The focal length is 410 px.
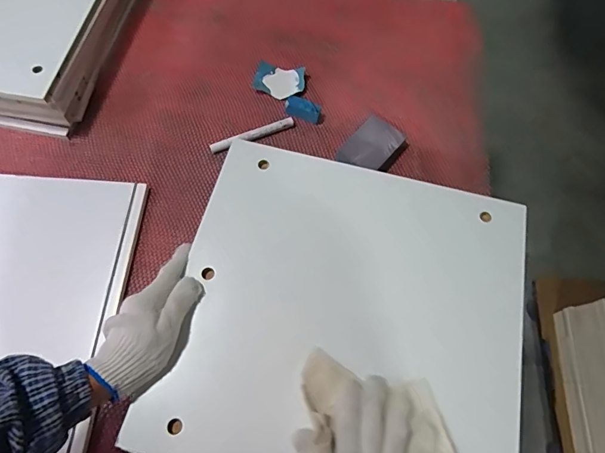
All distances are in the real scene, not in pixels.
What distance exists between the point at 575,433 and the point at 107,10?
1397 mm

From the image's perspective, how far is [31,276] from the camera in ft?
2.438

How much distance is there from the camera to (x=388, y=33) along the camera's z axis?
819 millimetres

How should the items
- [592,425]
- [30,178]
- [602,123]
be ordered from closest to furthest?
[30,178], [592,425], [602,123]

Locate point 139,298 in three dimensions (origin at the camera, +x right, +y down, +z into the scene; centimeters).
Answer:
(-16.8, 7.4, 42.6)

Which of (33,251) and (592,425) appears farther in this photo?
(592,425)

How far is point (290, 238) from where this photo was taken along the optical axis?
0.598m

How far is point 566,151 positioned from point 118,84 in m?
1.652

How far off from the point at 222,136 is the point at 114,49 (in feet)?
0.972

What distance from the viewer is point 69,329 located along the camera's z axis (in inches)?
30.18

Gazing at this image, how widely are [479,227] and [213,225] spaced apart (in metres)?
0.347

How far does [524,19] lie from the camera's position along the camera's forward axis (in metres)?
1.623

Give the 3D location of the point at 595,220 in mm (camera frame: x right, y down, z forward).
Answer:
(1110, -21, 1563)

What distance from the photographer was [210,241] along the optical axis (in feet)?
1.893

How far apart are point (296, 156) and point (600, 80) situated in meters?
1.631

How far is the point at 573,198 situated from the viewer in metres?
1.612

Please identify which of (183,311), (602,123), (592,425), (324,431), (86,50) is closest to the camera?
(324,431)

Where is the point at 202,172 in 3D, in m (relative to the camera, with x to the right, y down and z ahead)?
(-0.162, -0.088, 0.671)

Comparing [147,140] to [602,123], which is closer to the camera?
[147,140]

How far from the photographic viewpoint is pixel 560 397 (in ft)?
3.587

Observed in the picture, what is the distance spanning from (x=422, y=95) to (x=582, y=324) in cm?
73.3

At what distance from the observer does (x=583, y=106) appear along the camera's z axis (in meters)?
1.624

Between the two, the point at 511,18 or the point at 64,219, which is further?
the point at 511,18
